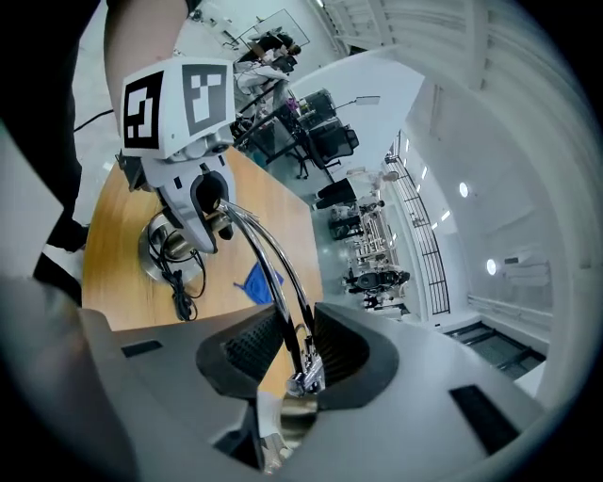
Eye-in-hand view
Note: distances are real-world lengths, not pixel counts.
distance between pixel [347, 222] and pixel [337, 241]: 63 centimetres
far object pixel [347, 222] vs pixel [252, 137]: Pixel [347, 222]
larger camera distance pixel [268, 249] or pixel [337, 241]: Pixel [337, 241]
nearer the camera, pixel [421, 265] or pixel [203, 298]: Pixel [203, 298]
pixel [193, 292] distance from lens: 27 centimetres
point-to-point distance pixel [268, 249]–pixel [193, 292]: 31 centimetres
